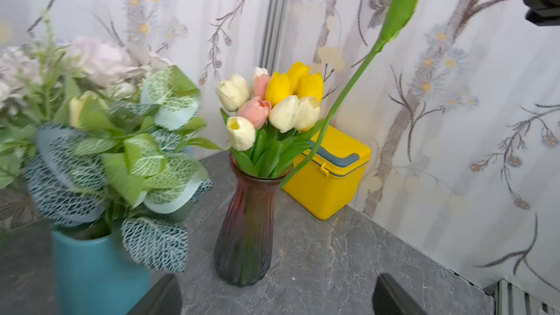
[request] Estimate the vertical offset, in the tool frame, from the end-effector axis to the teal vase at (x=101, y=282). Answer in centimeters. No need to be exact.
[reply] Down by 14 cm
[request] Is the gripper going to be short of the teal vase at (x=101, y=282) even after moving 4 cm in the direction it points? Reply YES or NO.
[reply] YES
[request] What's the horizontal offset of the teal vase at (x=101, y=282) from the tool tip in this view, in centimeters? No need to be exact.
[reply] Left by 16 cm
